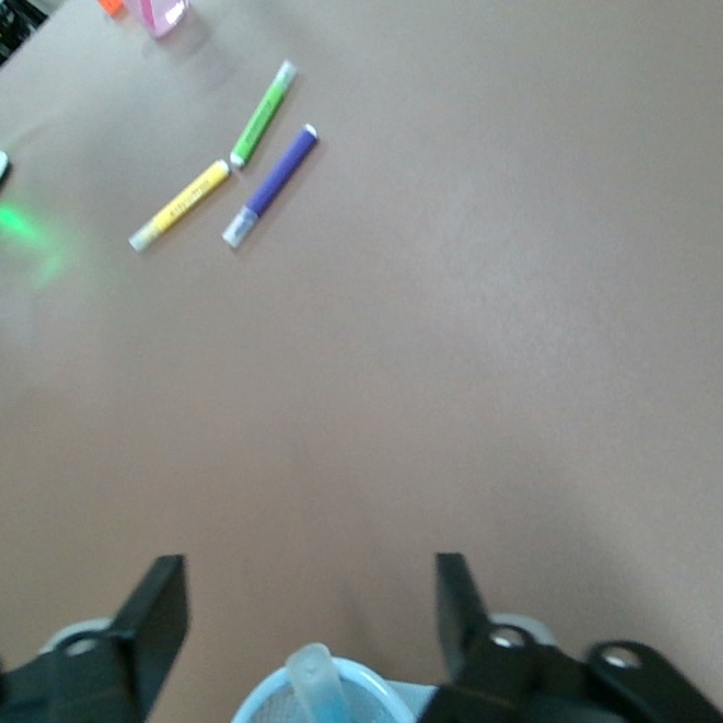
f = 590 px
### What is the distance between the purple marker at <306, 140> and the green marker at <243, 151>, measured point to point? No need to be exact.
86 mm

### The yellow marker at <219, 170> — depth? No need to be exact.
594 mm

